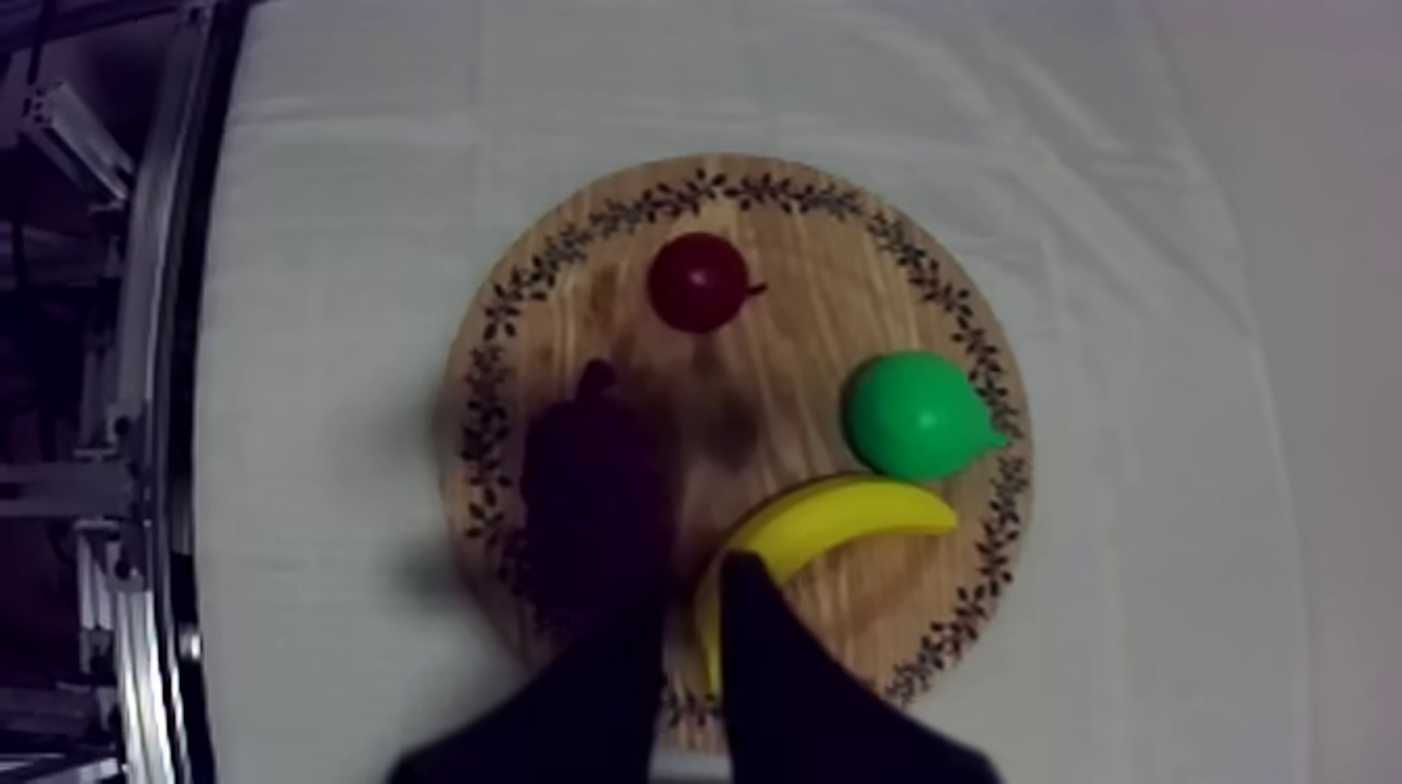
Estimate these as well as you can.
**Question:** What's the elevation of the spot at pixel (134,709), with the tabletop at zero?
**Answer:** 4.9 cm.

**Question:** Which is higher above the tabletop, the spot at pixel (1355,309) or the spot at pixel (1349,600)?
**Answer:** The spot at pixel (1355,309).

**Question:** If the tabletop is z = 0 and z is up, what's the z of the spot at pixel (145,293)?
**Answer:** 4.4 cm.

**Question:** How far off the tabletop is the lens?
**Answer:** 38.0 cm.

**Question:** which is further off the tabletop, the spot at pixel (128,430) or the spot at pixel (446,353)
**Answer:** The spot at pixel (128,430).

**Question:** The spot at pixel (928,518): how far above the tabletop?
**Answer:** 2.8 cm.

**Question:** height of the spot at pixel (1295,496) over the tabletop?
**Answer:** 0.0 cm.

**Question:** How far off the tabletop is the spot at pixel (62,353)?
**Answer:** 2.3 cm.

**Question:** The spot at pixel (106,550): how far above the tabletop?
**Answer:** 4.8 cm.

